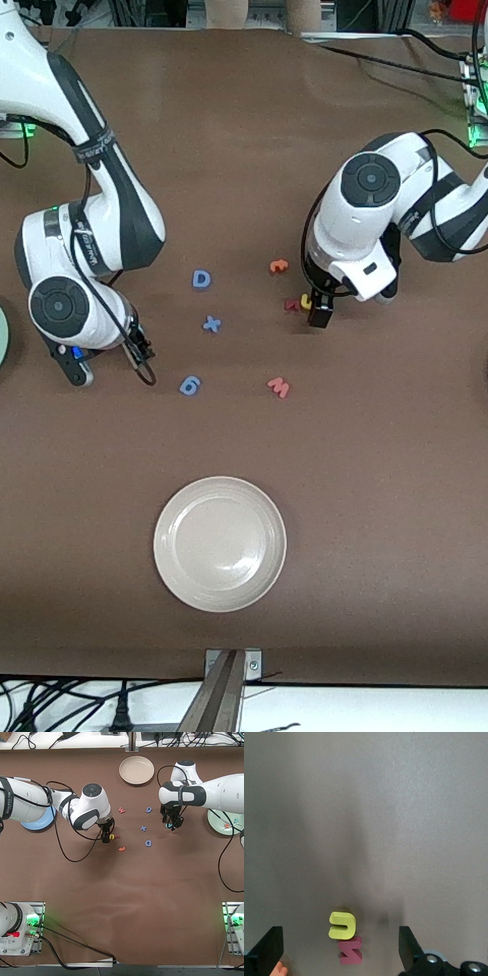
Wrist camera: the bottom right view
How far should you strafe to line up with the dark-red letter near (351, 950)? The sideways correction needed to align the end effector with the dark-red letter near (351, 950) is 8 mm to the right.
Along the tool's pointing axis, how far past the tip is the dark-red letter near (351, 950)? Measured along the approach axis, the fingertips are short of the dark-red letter near (351, 950) by 17 mm.
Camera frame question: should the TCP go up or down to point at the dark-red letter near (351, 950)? In this camera frame, the fingers aim at the dark-red letter near (351, 950) once they move down.
